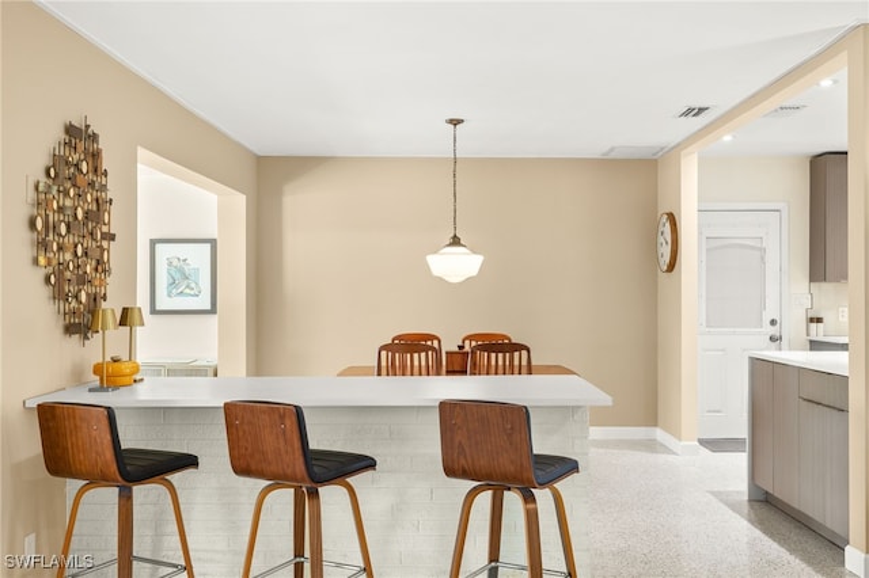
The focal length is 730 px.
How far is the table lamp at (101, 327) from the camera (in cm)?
322.5
